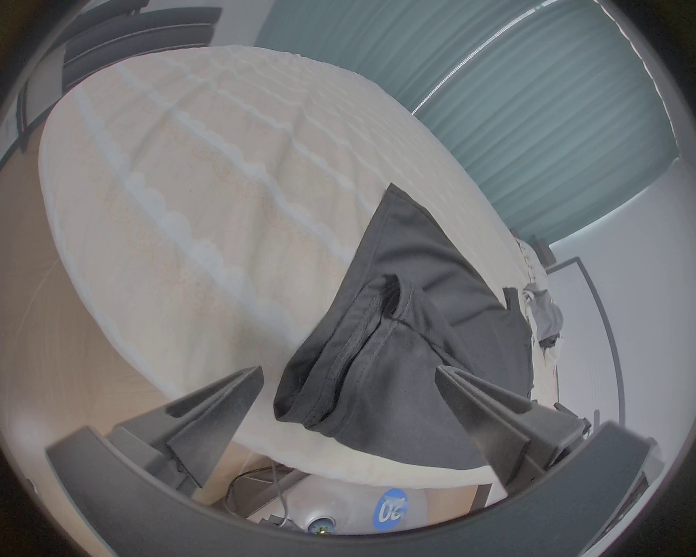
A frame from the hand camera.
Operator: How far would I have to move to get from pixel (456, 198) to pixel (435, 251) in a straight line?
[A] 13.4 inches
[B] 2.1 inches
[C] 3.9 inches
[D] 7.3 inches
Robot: A
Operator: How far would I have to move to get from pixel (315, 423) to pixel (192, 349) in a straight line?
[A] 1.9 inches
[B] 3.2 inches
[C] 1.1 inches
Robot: B
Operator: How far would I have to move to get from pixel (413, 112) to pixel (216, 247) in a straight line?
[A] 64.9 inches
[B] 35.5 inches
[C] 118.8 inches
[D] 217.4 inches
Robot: A
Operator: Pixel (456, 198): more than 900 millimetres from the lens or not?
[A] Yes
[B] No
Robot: B
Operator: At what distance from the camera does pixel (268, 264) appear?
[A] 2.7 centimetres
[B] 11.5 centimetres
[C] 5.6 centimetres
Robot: B
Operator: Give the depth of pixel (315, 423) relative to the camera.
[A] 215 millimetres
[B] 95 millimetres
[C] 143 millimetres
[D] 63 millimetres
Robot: B
